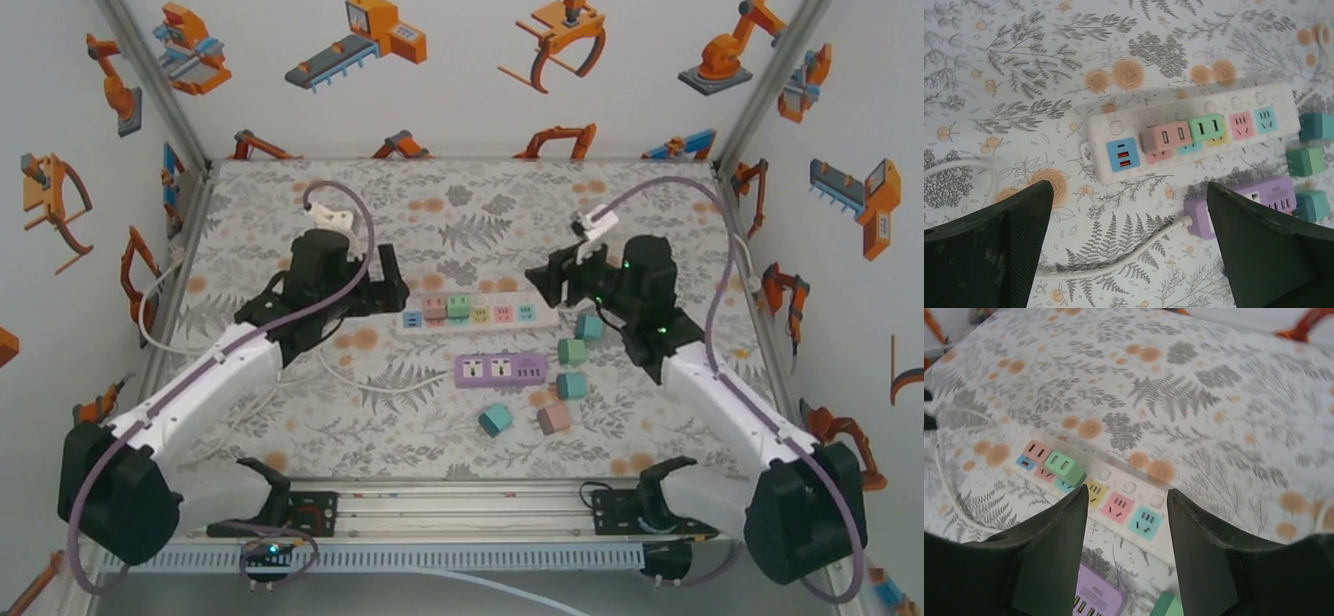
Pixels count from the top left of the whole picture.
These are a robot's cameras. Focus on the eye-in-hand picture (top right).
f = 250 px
Determine whether the pink plug @ 1165,137 is within 2.1 inches of the end-effector fingertips. Write 1 for yes and 0 for no.
0
Determine whether the green plug @ 1207,128 is within 3 inches of the end-effector fingertips. Write 1 for yes and 0 for no.
0
